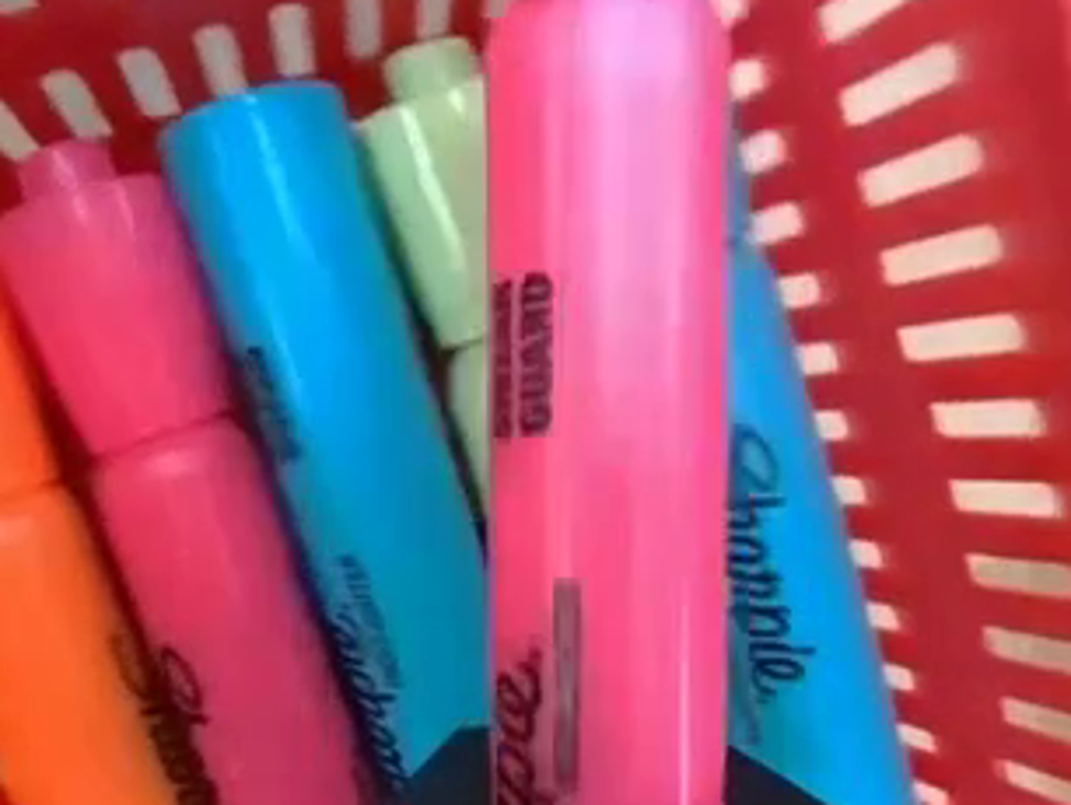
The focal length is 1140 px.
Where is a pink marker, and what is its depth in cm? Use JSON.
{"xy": [92, 253], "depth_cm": 10.4}
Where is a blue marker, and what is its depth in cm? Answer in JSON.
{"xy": [264, 155], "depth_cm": 10.2}
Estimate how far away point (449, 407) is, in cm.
11.6
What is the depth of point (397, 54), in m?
0.113
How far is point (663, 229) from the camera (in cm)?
7.5
